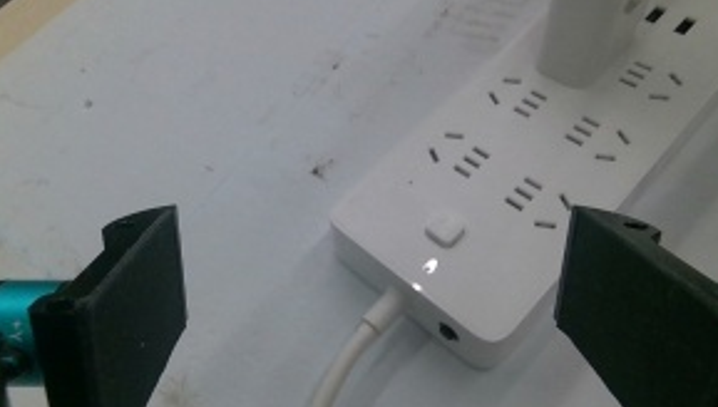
the charger at pixel [597, 11] distance from lens (centimeters): 22.3
closer one (the spot at [294, 259], the spot at [443, 68]): spot at [294, 259]
farther from camera (the spot at [423, 266] vs the spot at [207, 212]): spot at [207, 212]
the spot at [667, 192] range from camera (centimeters): 24.8
3D distance between the spot at [443, 68] and the charger at pixel [597, 11] (centimeters): 9.7
